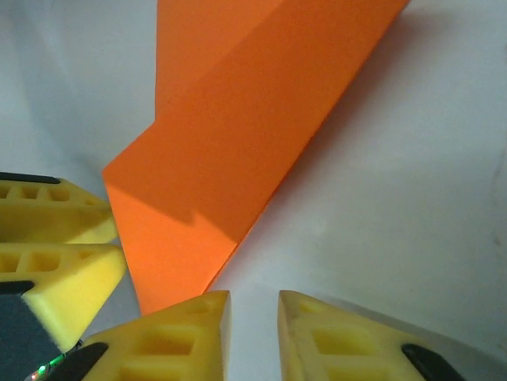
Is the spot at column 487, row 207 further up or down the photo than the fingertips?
up
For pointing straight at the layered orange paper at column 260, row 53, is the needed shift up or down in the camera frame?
up
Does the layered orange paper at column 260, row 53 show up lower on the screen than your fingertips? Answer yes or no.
no
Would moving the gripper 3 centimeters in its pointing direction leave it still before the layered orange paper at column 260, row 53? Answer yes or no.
no
